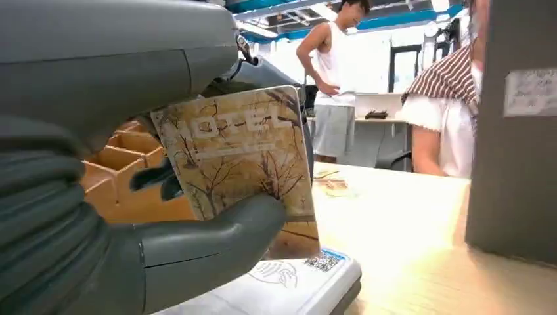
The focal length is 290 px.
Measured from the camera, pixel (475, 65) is 796mm away.
